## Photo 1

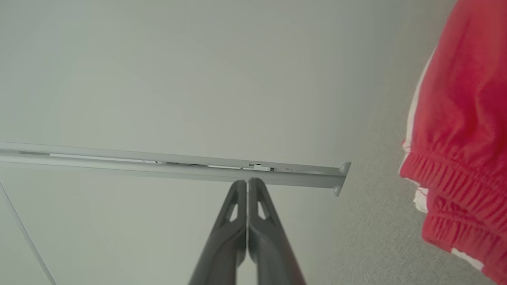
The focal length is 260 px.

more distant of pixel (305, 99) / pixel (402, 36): pixel (305, 99)
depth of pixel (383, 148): 29.8 centimeters
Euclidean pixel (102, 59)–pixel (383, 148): 66.2 centimeters
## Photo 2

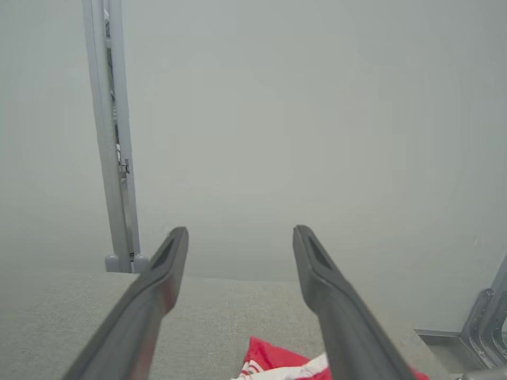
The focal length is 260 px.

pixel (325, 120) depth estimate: 65.6 centimeters
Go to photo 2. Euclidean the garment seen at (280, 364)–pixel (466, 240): 73.8 centimeters
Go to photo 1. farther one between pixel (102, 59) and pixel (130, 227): pixel (130, 227)
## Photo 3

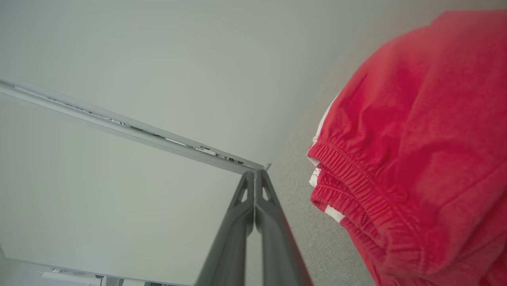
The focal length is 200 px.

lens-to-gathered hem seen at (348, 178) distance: 12.9 centimeters
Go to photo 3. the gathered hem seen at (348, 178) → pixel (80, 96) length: 84.6 centimeters
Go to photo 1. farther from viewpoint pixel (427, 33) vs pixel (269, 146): pixel (269, 146)
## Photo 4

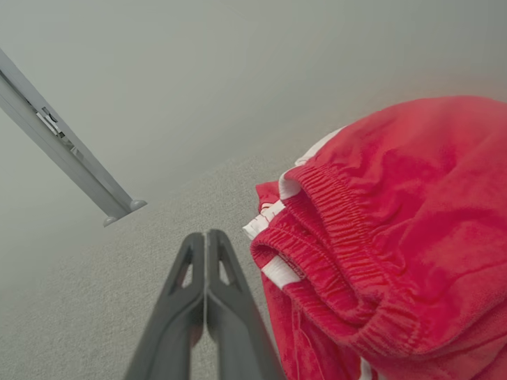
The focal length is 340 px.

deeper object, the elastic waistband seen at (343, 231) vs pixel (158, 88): pixel (158, 88)
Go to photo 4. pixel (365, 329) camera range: 13.8 centimeters
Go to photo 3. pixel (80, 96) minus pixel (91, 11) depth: 11.6 centimeters
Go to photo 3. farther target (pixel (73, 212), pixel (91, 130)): pixel (73, 212)
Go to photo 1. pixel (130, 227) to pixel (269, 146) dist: 59.4 centimeters
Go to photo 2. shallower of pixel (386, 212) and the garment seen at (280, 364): the garment seen at (280, 364)
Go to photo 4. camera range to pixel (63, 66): 61.6 centimeters
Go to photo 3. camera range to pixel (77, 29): 54.0 centimeters
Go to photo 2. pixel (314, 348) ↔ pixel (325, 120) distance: 51.5 centimeters
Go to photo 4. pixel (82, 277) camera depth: 39.2 centimeters
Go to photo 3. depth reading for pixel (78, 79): 61.0 centimeters
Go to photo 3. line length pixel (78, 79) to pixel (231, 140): 52.9 centimeters
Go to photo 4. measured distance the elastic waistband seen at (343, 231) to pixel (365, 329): 4.8 centimeters
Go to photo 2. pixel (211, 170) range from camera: 66.6 centimeters
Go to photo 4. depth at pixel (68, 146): 68.7 centimeters
